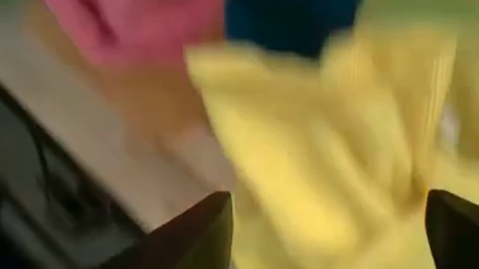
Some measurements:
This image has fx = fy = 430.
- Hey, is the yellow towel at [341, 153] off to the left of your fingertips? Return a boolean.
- false
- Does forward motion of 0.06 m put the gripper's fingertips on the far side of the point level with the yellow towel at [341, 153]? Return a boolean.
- false
